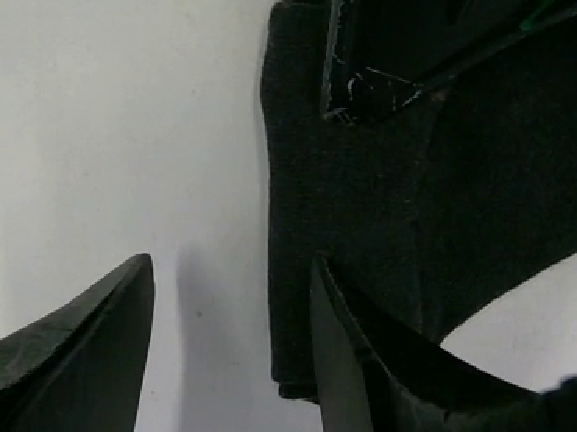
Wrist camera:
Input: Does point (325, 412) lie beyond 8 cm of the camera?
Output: Yes
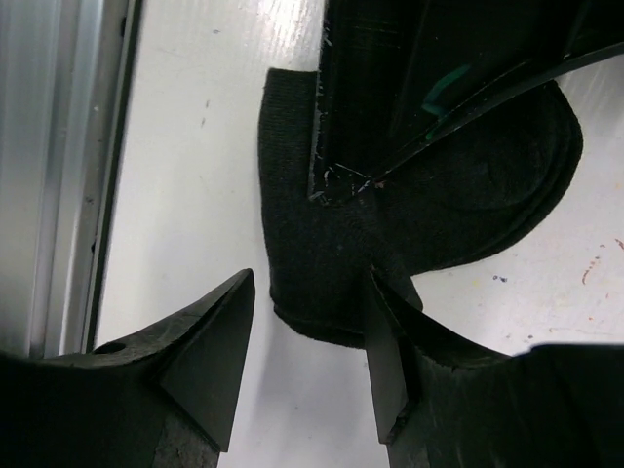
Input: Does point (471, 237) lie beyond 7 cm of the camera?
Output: Yes
